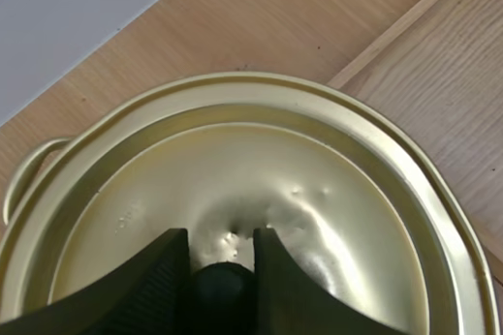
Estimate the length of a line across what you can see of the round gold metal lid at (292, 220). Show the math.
Physical span: about 15.8 cm
Edges: (30, 188), (477, 243)
Span in the image = sqrt((477 - 30)^2 + (243 - 188)^2) = 450 px
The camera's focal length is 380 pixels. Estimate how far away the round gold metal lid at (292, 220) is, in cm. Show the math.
Distance = focal length * physical span / span in the image = 380 * 15.8 / 450 = 13.3 cm
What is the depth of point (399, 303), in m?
0.13
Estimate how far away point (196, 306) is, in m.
0.11
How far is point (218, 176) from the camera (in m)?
0.15
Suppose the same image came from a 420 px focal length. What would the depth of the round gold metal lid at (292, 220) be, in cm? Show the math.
Distance = focal length * physical span / span in the image = 420 * 15.8 / 450 = 14.7 cm
